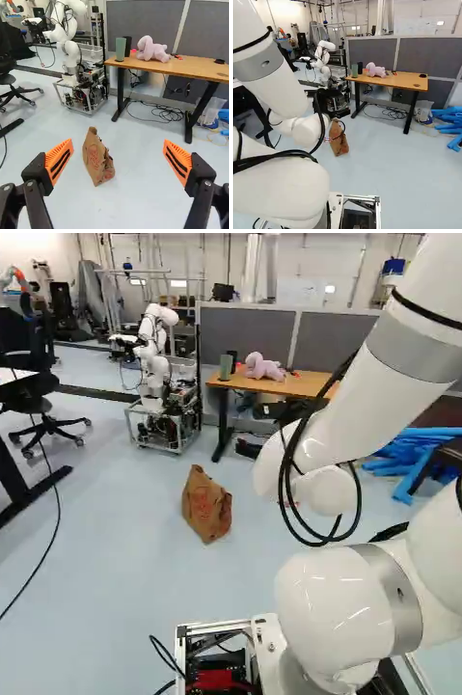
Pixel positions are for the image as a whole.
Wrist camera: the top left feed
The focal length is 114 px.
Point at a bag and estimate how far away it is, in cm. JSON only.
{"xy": [98, 160], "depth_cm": 87.2}
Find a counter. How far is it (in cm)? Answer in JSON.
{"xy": [195, 72], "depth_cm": 86.4}
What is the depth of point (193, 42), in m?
1.134
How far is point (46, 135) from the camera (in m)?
1.286
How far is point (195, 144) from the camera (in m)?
1.203
